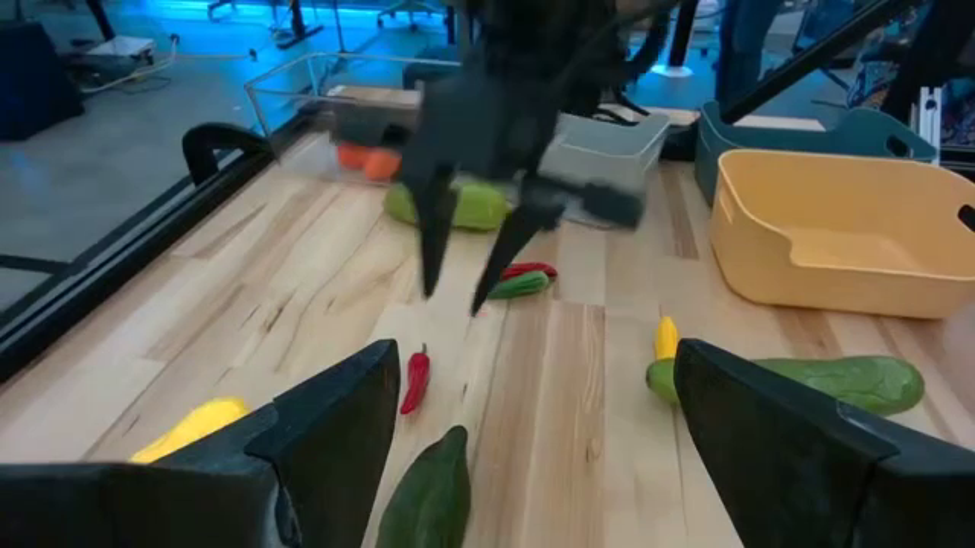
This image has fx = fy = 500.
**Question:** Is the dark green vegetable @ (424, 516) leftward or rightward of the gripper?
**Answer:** It's left for the dark green vegetable @ (424, 516).

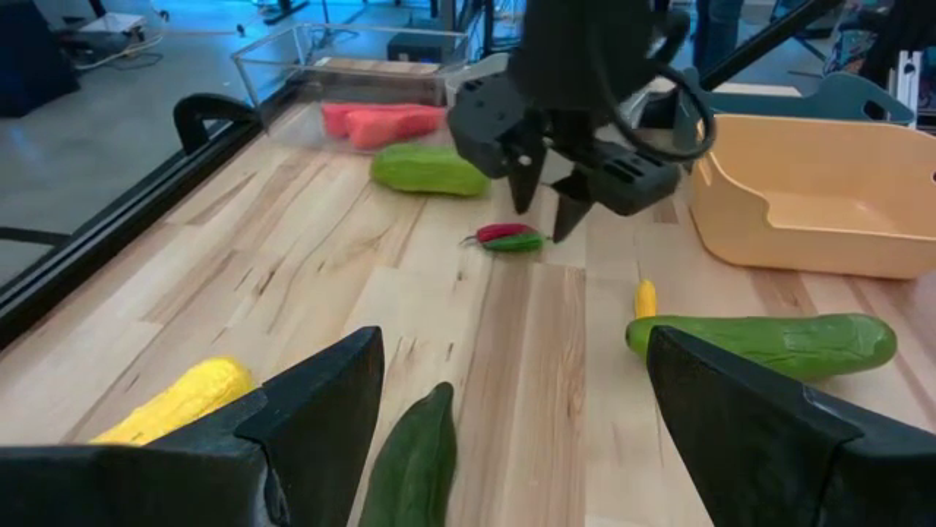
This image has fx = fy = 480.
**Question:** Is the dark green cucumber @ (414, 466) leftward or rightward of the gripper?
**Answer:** It's left for the dark green cucumber @ (414, 466).

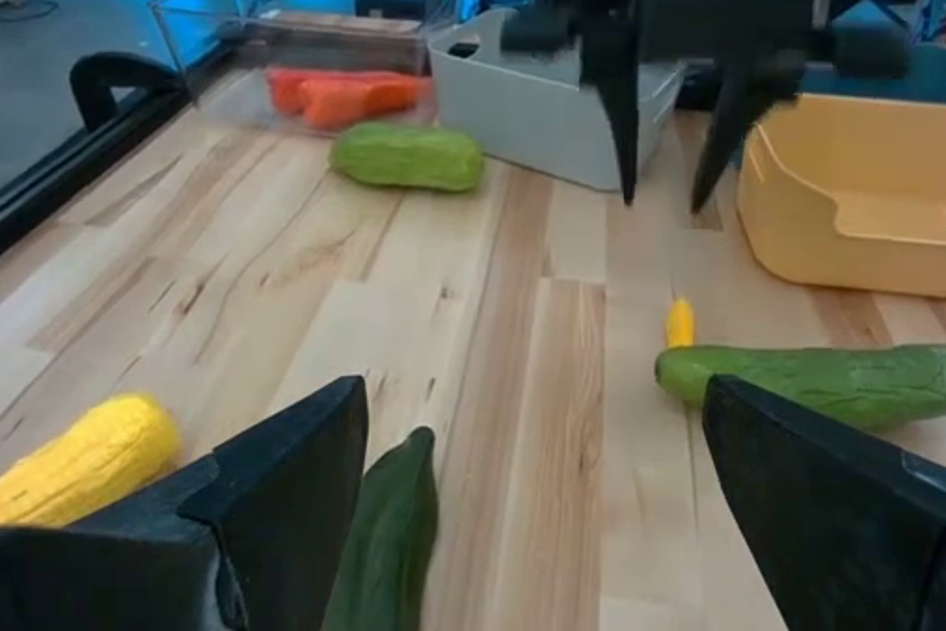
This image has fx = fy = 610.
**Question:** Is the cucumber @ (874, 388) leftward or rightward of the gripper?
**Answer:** It's right for the cucumber @ (874, 388).

